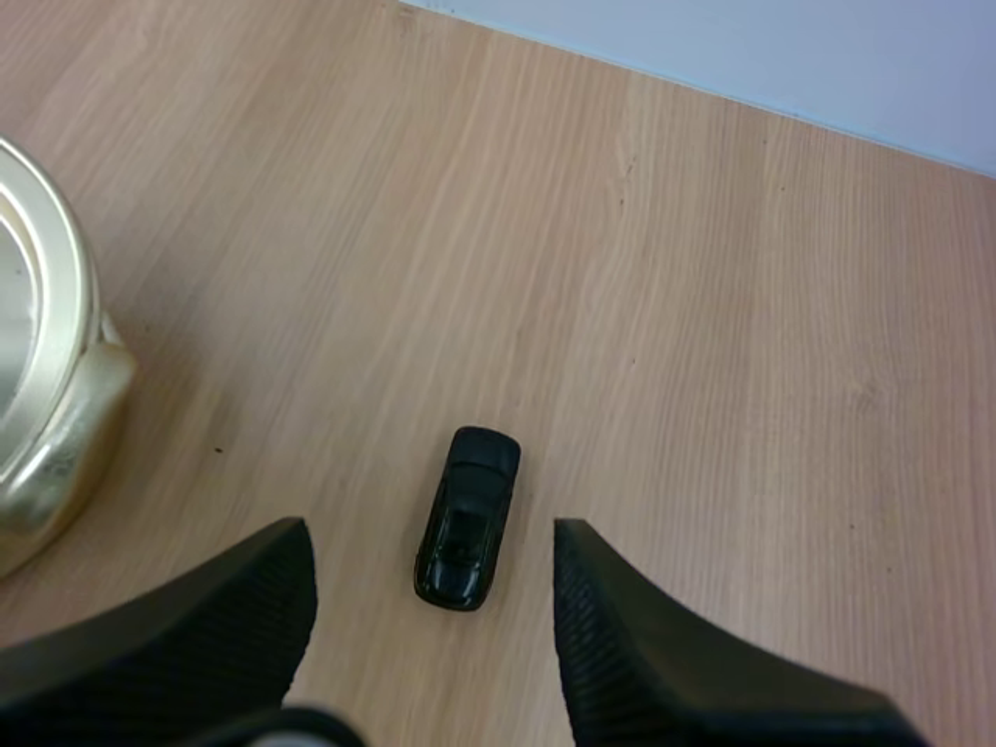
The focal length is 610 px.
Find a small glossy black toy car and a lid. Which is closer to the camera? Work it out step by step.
Small glossy black toy car: at (458, 553), depth ≈ 20.8 cm
Lid: at (42, 263), depth ≈ 17.4 cm
Depths: 17.4 < 20.8
Answer: lid
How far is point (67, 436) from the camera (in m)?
0.138
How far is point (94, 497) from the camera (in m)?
0.219
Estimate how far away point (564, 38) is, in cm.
33.5
